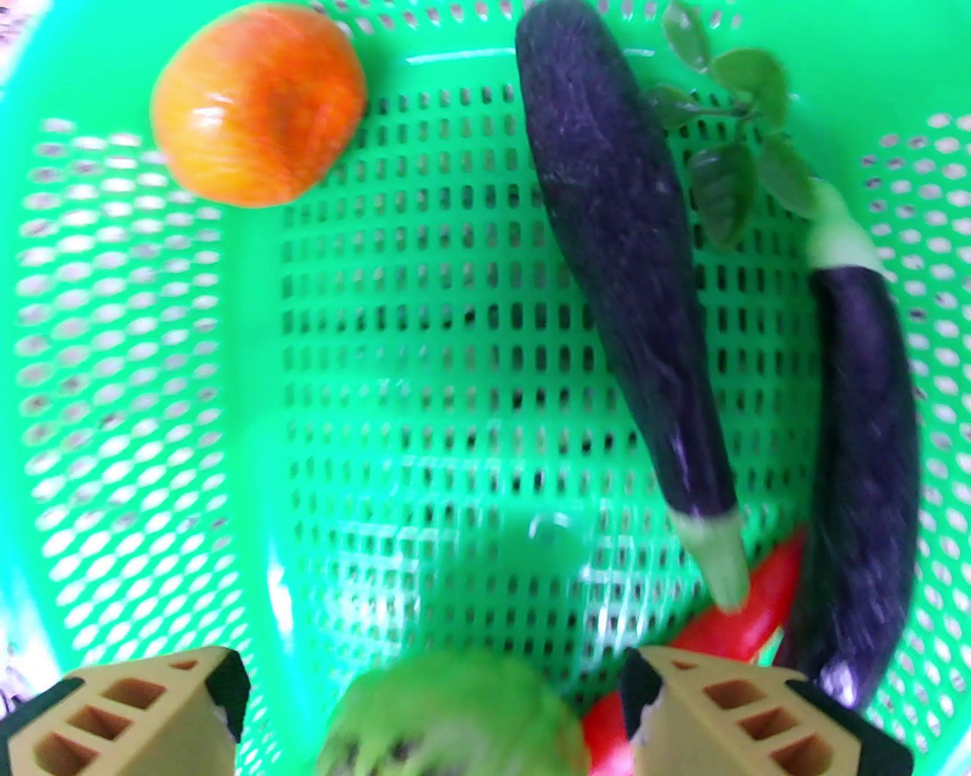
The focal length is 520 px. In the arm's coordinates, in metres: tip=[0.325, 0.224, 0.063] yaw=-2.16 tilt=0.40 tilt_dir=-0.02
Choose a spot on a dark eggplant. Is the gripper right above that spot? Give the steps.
Dark eggplant: at (608, 179)
Going straight down, the gripper lands at: (492, 526)
Offset right in the image ≈ 0.031 m
Offset up in the image ≈ 0.094 m
Image right, in the arm's axes = (cos(yaw), sin(yaw)) = (cos(-2.16), sin(-2.16)) = (-0.556, -0.831)
Image up, in the arm's axes = (-sin(yaw), cos(yaw)) = (0.831, -0.556)
Move = offset right × image right + offset up × image up = 0.031 × (-0.556, -0.831) + 0.094 × (0.831, -0.556) = (0.061, -0.078) m
Target = tip + move = (0.325, 0.224) + (0.061, -0.078) = (0.386, 0.146) m
Distance to move = √(0.061² + (-0.078)²) = 0.099 m
Lined up (within 0.02 m)? 0.099 ≥ 0.02, so no
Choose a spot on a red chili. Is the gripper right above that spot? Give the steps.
Red chili: at (736, 636)
Going straight down, the gripper lands at: (492, 526)
Offset right in the image ≈ 0.077 m
Offset up in the image ≈ -0.025 m
Image right, in the arm's axes = (cos(yaw), sin(yaw)) = (cos(-2.16), sin(-2.16)) = (-0.556, -0.831)
Image up, in the arm's axes = (-sin(yaw), cos(yaw)) = (0.831, -0.556)
Move = offset right × image right + offset up × image up = 0.077 × (-0.556, -0.831) + (-0.025) × (0.831, -0.556) = (-0.064, -0.050) m
Target = tip + move = (0.325, 0.224) + (-0.064, -0.050) = (0.261, 0.174) m
Distance to move = √((-0.064)² + (-0.050)²) = 0.081 m
Lined up (within 0.02 m)? 0.081 ≥ 0.02, so no
